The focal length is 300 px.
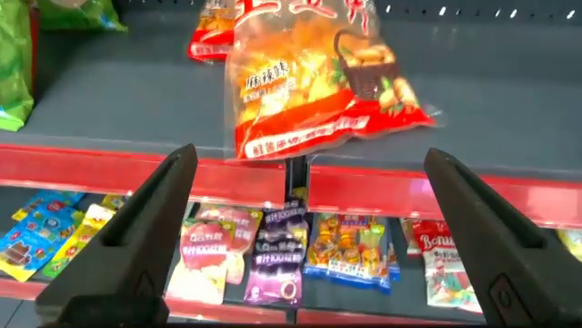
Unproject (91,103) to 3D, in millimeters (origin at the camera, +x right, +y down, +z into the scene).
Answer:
(-206, -68, 306)

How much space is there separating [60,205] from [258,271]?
421 millimetres

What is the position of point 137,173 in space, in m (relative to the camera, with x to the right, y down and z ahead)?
(-0.138, 0.004, 0.269)

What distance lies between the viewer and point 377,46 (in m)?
0.252

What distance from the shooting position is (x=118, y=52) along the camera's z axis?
1.223 ft

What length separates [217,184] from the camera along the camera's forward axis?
0.829ft

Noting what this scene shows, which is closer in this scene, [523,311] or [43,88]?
[523,311]

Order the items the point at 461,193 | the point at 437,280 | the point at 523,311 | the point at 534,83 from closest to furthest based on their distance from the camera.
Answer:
the point at 523,311, the point at 461,193, the point at 534,83, the point at 437,280

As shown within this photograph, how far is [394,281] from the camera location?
20.91 inches

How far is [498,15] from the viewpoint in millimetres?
420

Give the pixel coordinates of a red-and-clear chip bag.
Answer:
(317, 67)

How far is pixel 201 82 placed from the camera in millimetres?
327

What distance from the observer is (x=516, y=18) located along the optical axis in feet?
1.375

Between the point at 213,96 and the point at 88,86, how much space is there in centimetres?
14.4

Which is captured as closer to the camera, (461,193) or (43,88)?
(461,193)

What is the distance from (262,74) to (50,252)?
56.8 cm

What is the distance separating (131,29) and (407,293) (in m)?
0.609

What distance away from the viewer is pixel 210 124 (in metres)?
0.281
